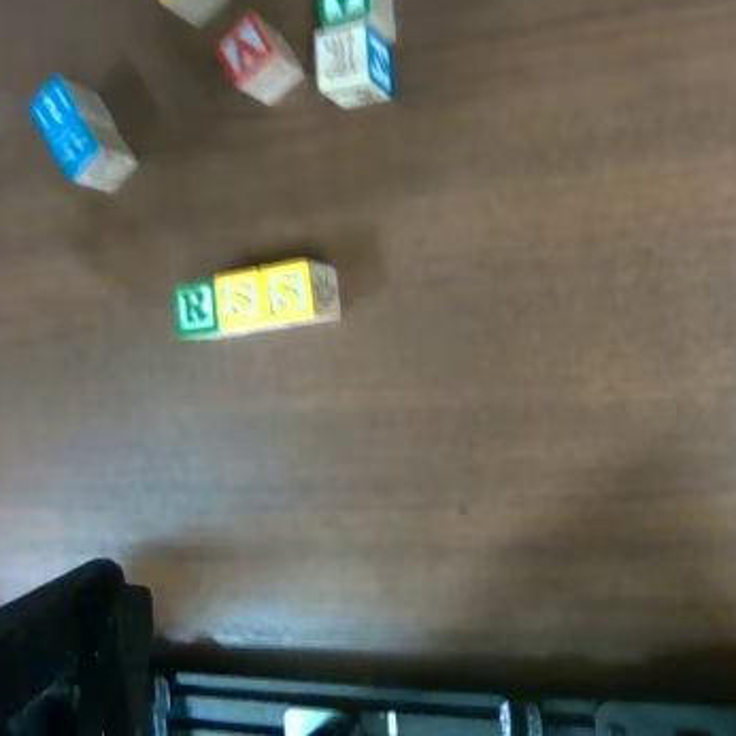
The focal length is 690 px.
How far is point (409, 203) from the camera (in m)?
0.385
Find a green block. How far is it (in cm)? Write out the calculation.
Pixel: (196, 303)
Edges: (193, 284), (199, 337)
Span in the image = sqrt((199 - 193)**2 + (337 - 284)**2) = 53 px
Physical span ~ 3.0 cm
Depth = focal length * physical span / span in the image = 690 * 3.0 / 53 = 39.1 cm
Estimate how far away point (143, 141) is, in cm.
44.5
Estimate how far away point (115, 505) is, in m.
0.450
